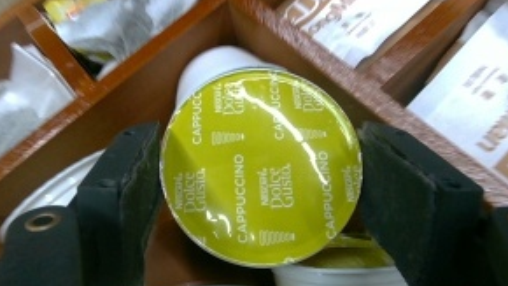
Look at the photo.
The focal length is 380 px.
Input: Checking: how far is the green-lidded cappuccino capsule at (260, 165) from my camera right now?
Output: 88 millimeters
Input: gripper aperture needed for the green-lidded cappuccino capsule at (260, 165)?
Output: 47 millimeters
